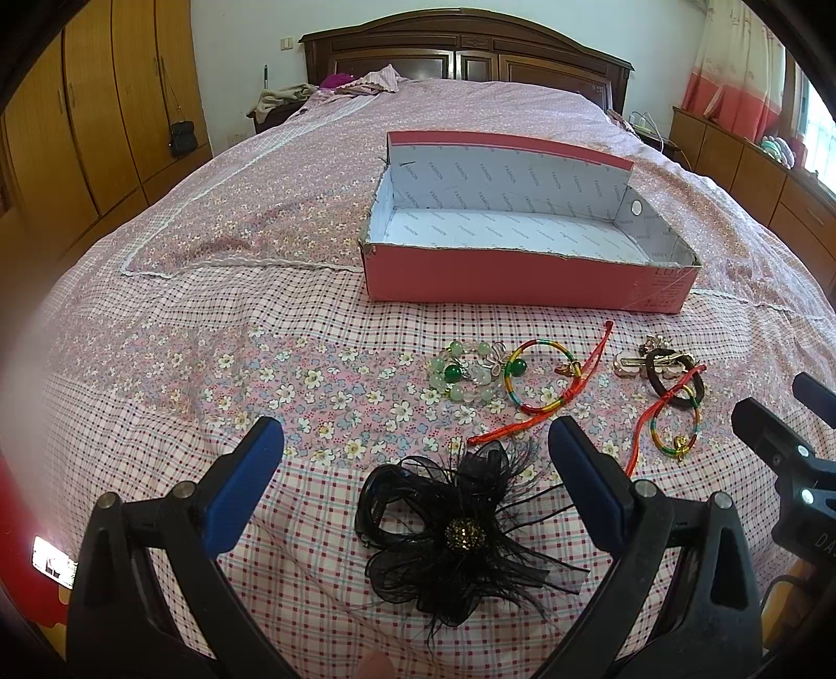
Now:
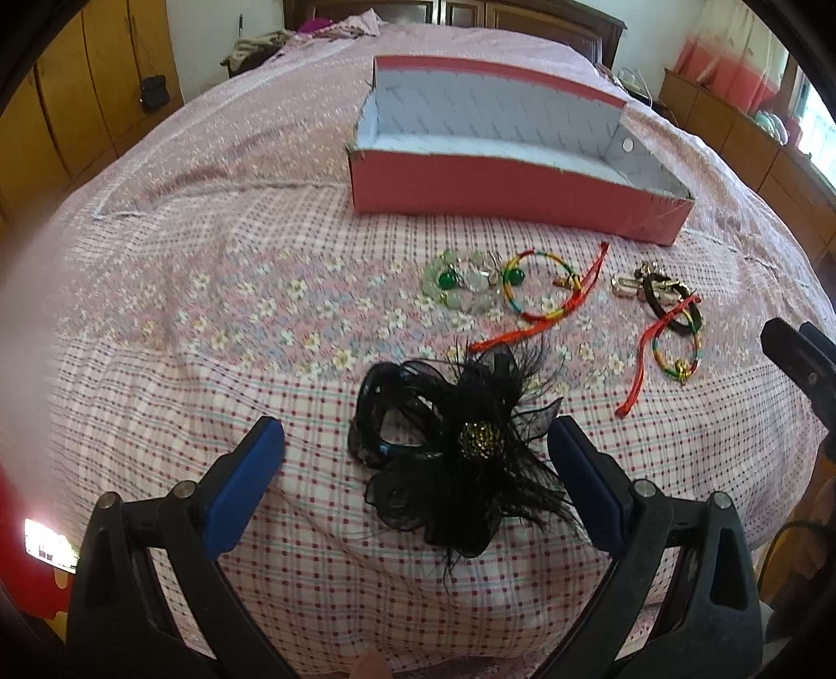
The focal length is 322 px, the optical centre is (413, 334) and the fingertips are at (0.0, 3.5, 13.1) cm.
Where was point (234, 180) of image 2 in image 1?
[257, 254]
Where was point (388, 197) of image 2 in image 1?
[399, 289]
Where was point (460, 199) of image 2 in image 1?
[468, 290]
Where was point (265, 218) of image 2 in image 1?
[285, 302]
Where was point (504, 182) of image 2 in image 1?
[510, 272]
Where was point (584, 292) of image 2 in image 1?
[584, 378]
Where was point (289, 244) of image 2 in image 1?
[306, 332]
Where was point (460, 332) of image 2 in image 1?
[461, 425]
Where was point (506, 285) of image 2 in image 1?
[507, 379]
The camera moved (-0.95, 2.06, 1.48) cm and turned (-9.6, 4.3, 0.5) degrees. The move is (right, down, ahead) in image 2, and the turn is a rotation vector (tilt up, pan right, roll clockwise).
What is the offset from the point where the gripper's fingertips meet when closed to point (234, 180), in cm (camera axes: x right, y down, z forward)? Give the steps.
Same point in image 1: (257, 254)
Lens distortion: too large to triangulate
Depth: about 23.6 cm
Right of the camera: about -16.3 cm
Down from the camera: about -14.0 cm
From the fingertips = (right, down, depth) - fingertips = (-16.3, -14.0, 23.6) - (0.0, 3.5, 13.1) = (-16.3, -17.5, 10.5) cm
Between the fingers? no
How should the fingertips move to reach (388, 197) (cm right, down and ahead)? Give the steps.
Same point in image 1: (399, 289)
Lens distortion: too large to triangulate
Depth: about 19.1 cm
Right of the camera: about -1.6 cm
Down from the camera: about -8.7 cm
From the fingertips = (right, down, depth) - fingertips = (-1.6, -8.7, 19.1) - (0.0, 3.5, 13.1) = (-1.6, -12.2, 6.0) cm
Between the fingers? no
